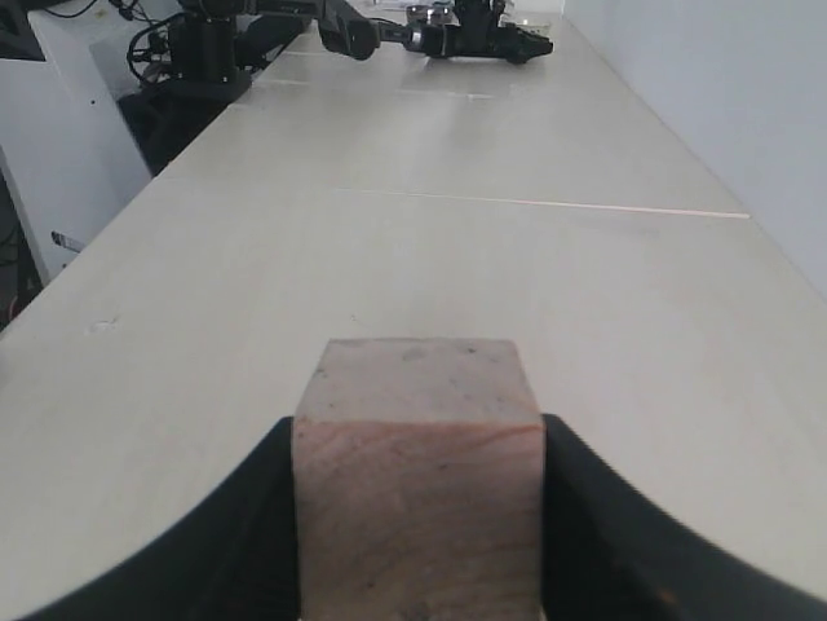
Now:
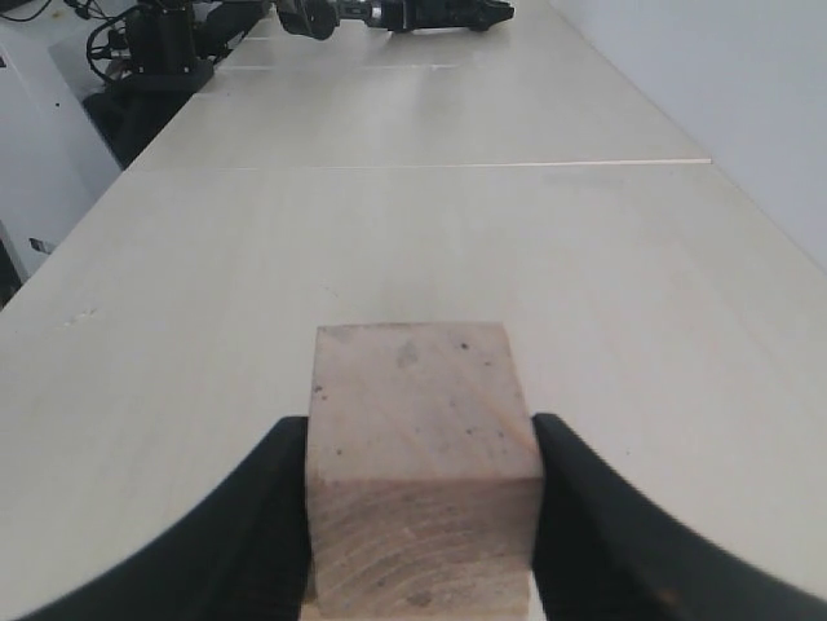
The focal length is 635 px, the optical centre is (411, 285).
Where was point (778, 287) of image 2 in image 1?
[816, 358]
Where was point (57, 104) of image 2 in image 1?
[93, 101]
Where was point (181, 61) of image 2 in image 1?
[220, 70]
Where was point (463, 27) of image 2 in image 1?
[500, 59]
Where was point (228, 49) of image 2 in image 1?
[266, 61]
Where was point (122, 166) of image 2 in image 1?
[152, 171]
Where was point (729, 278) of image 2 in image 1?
[766, 343]
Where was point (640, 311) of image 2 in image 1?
[672, 370]
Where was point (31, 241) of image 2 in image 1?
[53, 235]
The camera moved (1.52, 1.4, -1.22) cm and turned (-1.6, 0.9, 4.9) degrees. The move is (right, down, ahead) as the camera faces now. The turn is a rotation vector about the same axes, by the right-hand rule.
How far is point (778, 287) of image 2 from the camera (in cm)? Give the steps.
Same point in image 1: (816, 358)
Lens distortion: small
Without the rotation = (816, 358) rotated by (1.6, -0.9, -4.9) degrees = (805, 306)
Shift in x = 805 − 778 = 27 px
Pixels from centre = 805 − 411 = 394 px
Depth = (focal length × move right − pixels from centre × move ahead) / shift = (635 × 1.52 − 394 × (-1.22)) / 27 = (965.2 − (-480.68)) / 27 = 1445.88 / 27 = 53.6 cm
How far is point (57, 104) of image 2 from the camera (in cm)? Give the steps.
Same point in image 1: (93, 101)
Lens distortion: small
Without the rotation = (93, 101) rotated by (1.6, -0.9, -4.9) degrees = (62, 109)
Shift in x = 62 − 57 = 5 px, too small to triangulate
Depth ≈ 120.8 cm
